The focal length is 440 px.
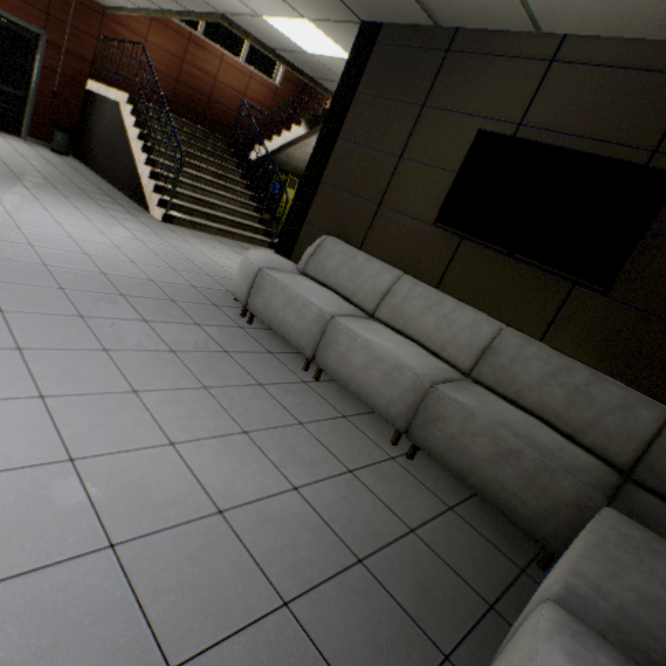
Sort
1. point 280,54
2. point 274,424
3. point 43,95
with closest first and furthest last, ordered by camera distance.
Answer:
point 274,424, point 280,54, point 43,95

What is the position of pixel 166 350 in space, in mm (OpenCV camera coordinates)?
(-1255, 129, 3232)

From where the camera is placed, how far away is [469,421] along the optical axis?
2.95 meters

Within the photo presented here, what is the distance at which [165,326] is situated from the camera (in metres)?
3.60

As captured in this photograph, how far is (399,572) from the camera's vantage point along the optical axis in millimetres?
2164

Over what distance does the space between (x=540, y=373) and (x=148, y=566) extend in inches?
112

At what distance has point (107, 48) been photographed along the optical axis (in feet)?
30.9

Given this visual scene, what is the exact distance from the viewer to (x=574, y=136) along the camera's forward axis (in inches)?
136

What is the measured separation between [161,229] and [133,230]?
811 millimetres

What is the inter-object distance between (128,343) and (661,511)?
11.4 ft

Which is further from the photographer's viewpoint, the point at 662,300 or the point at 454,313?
the point at 454,313

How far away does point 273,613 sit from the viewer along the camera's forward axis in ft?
5.48

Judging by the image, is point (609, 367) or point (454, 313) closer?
point (609, 367)

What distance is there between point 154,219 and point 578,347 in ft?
21.5

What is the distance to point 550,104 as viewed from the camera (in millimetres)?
3571

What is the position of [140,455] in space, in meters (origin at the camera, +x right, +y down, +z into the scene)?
(-0.95, 0.61, 2.12)

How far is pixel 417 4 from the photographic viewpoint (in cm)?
395

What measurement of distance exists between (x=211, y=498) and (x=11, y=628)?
2.95ft

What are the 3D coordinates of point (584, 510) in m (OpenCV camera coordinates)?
(1.39, 0.99, 2.53)

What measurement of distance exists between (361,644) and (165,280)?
3.96 meters

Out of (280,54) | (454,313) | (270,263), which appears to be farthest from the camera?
(280,54)

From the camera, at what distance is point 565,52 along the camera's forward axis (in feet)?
11.5

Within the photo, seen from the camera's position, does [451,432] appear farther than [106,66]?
No
